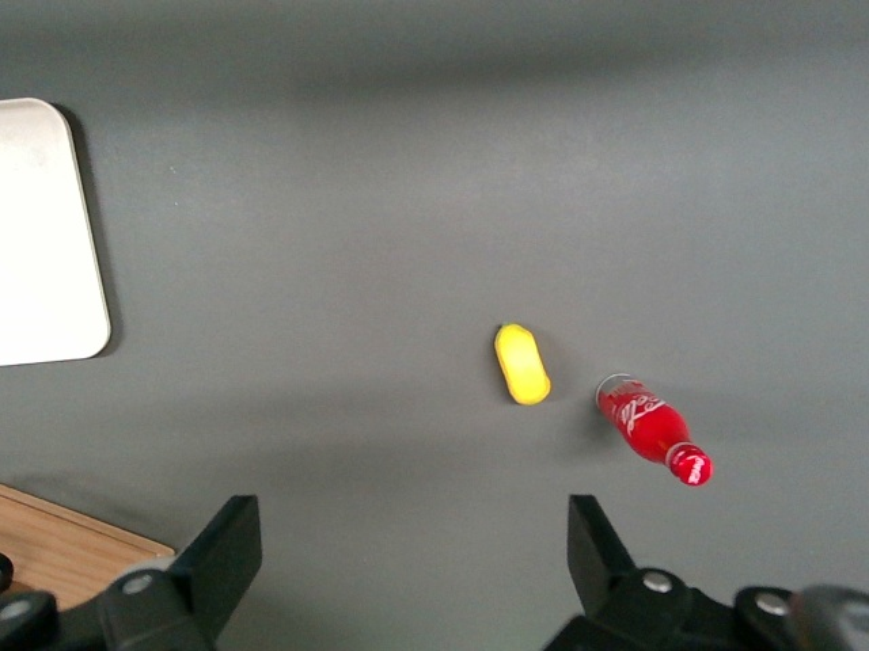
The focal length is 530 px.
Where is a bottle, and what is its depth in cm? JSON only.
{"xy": [653, 427], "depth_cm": 44.5}
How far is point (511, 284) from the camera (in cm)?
55.0
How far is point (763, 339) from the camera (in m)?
0.559
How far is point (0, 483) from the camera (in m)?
0.582
